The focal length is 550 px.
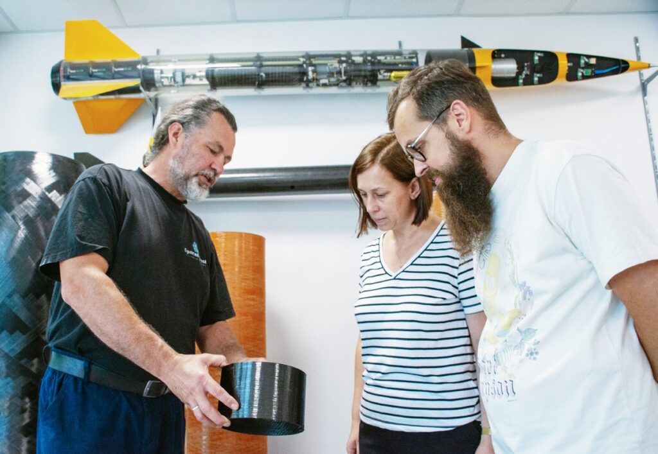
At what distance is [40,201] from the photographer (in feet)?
6.31

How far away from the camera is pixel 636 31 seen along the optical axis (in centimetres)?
301

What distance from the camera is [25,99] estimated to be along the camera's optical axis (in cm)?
294

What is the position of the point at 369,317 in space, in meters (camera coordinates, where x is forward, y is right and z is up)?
(1.55, 0.11, -0.25)

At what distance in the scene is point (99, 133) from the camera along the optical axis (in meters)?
2.87

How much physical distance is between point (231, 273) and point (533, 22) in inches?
83.6

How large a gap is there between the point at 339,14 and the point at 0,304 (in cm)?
214

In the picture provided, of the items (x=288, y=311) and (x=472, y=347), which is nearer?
(x=472, y=347)

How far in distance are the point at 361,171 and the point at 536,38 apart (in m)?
1.86

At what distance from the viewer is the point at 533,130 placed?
2.85 m

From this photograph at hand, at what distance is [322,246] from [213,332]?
43.0 inches

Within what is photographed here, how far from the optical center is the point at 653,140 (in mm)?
2820

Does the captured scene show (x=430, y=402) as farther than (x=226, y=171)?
No

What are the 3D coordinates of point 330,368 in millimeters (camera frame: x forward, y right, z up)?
(2555, 7, -652)

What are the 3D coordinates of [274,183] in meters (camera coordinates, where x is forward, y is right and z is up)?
(2.61, -0.26, 0.20)

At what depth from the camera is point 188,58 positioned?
2.69 metres

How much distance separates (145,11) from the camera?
2898mm

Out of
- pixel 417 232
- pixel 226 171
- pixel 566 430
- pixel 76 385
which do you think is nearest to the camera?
pixel 566 430

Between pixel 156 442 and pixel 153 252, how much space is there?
1.55 feet

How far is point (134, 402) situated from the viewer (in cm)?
132

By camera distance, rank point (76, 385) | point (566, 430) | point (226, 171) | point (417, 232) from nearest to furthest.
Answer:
point (566, 430)
point (76, 385)
point (417, 232)
point (226, 171)

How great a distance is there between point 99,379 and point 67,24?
210 centimetres
